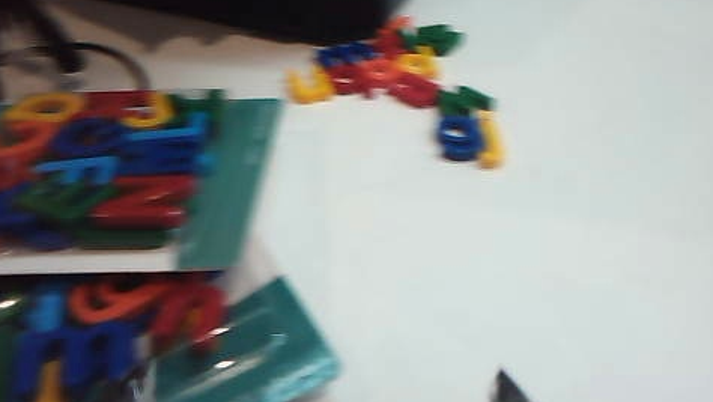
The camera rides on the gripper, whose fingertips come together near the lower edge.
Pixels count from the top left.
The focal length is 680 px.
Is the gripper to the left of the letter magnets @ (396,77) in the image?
yes
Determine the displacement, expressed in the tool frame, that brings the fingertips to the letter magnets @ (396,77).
right by 12 mm, then down by 86 mm, then forward by 289 mm
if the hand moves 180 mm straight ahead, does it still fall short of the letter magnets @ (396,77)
yes
